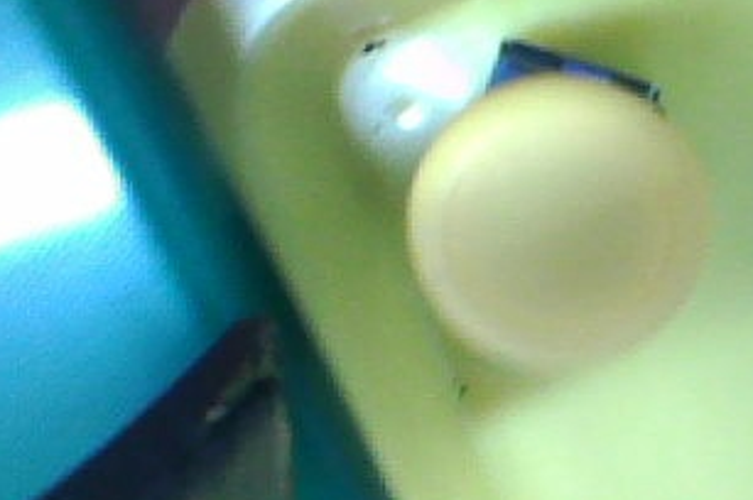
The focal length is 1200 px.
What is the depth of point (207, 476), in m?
0.087
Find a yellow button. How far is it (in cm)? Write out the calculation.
Position in the image: (558, 202)
Opposite edges: (451, 329), (661, 119)
Apparent size = √((661 − 451)² + (329 − 119)²) = 297 px
Real size ≈ 3.7 cm
Depth = focal length × real size / apparent size = 1200 × 3.7 / 297 = 14.9 cm
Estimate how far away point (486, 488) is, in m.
0.228
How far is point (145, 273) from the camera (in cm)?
15.8
